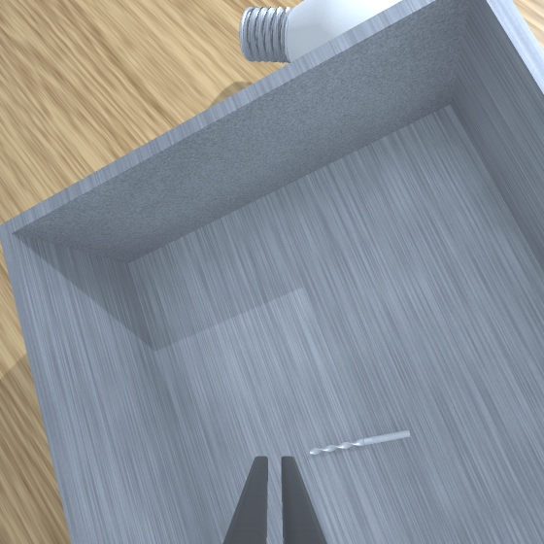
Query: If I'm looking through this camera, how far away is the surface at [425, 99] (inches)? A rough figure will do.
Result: 8 inches.
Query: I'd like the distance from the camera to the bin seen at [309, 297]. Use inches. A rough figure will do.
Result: Somewhere near 9 inches.
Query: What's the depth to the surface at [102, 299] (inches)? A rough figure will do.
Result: Estimated at 9 inches.
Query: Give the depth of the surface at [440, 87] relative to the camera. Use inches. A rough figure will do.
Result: Roughly 8 inches from the viewpoint.
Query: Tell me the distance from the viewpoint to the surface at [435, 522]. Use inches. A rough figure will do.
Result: Looks like 8 inches.
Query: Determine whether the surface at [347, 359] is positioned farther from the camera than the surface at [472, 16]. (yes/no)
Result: yes
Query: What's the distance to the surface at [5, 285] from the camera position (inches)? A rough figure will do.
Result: Roughly 12 inches from the viewpoint.
